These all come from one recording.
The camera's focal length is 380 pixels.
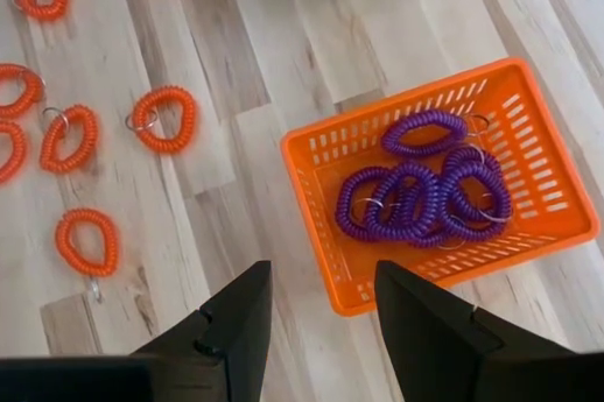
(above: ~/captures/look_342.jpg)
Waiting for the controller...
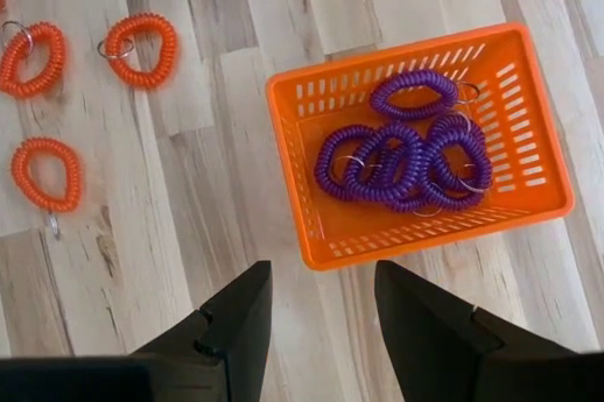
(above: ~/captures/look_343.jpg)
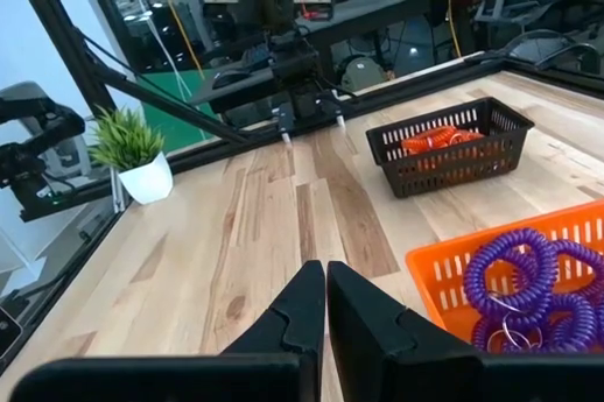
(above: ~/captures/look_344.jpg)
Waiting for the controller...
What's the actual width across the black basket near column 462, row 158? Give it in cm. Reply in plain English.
I'd say 15.1 cm.
